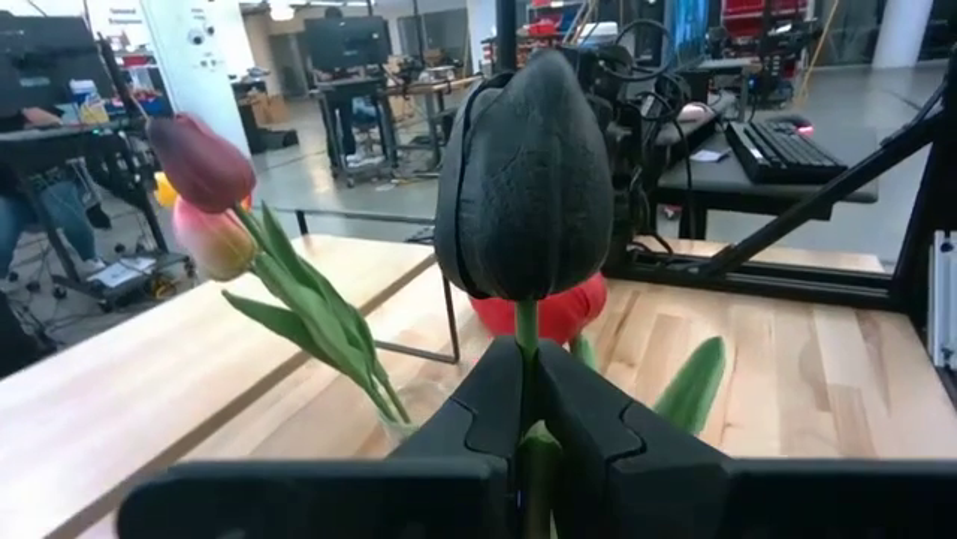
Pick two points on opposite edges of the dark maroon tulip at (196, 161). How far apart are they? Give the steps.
Real size ≈ 3.0 cm
Edges: (175, 189), (217, 135)
Size in the image = √((217 - 175)² + (189 - 135)²) = 68 px
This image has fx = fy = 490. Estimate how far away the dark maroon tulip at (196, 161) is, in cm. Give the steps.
Distance = focal length · real size / size in the image = 490 · 3.0 / 68 = 21.6 cm
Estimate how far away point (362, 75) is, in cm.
421.8
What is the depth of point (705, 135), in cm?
118.5
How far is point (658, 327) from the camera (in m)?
0.622
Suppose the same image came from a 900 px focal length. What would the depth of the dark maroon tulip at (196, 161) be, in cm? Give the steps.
Distance = focal length · real size / size in the image = 900 · 3.0 / 68 = 39.7 cm
